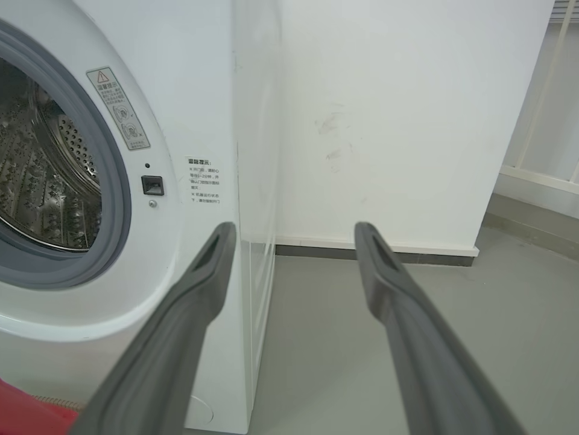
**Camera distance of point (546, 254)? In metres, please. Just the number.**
1.153

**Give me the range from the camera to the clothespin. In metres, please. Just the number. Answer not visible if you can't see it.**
not visible

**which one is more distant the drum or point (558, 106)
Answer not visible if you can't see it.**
point (558, 106)

